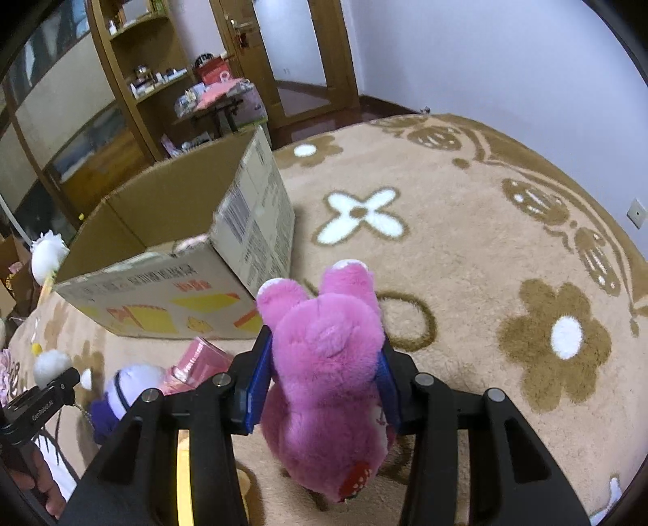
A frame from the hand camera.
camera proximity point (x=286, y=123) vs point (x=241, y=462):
Point (x=241, y=462)
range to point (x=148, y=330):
7.6 inches
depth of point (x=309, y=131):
64.5 inches
